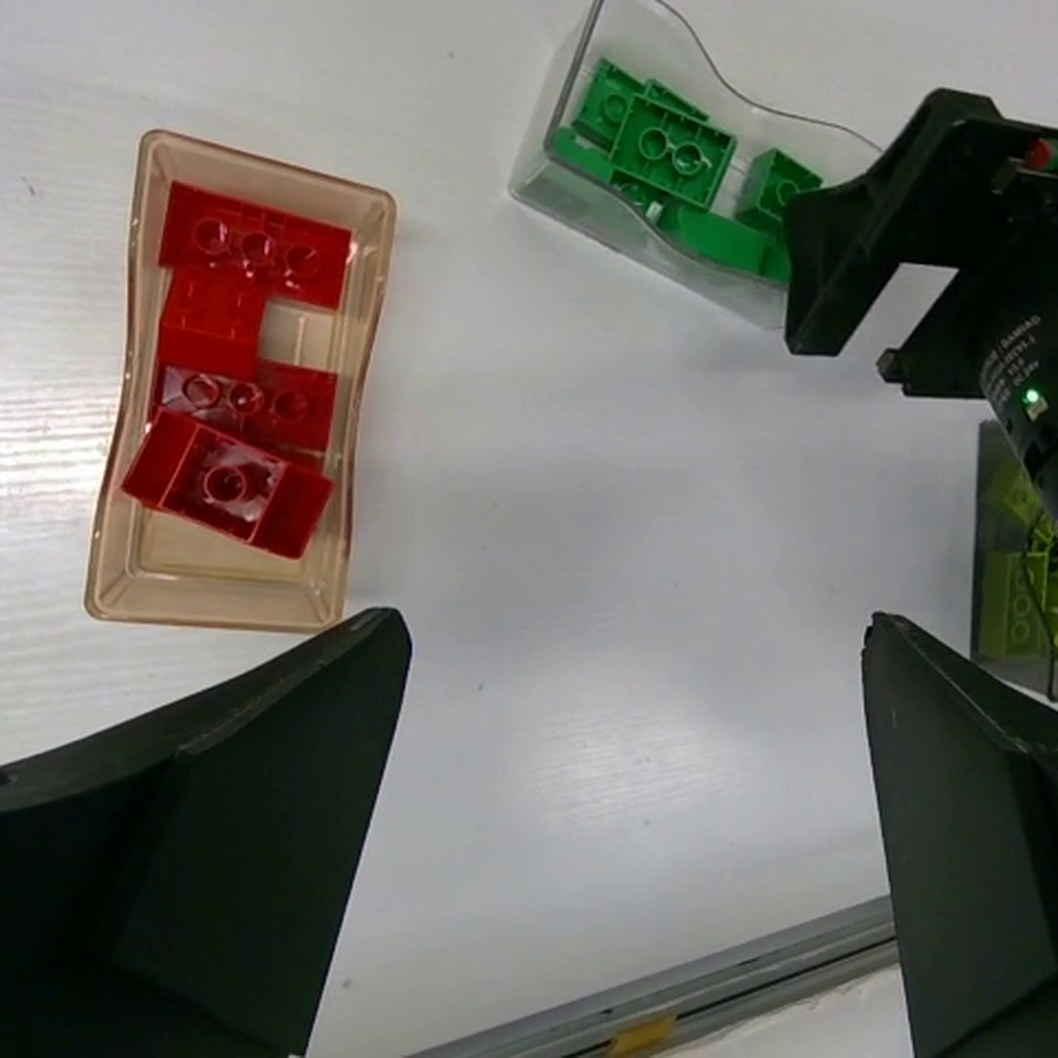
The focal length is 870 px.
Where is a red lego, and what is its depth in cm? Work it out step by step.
Position in the image: (199, 474)
Edges: (210, 526), (246, 443)
Size in the image = √((246 − 210)² + (526 − 443)²) = 90 px
Physical size ≈ 3.1 cm
Depth = focal length × physical size ÷ size in the image = 870 × 3.1 ÷ 90 = 30.0 cm
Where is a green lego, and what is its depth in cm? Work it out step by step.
Position in the image: (776, 181)
Edges: (754, 226), (795, 161)
Size in the image = √((795 − 754)² + (226 − 161)²) = 77 px
Physical size ≈ 3.9 cm
Depth = focal length × physical size ÷ size in the image = 870 × 3.9 ÷ 77 = 44.1 cm
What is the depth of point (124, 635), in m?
0.340
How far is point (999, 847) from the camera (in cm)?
8.0
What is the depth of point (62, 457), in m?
0.325
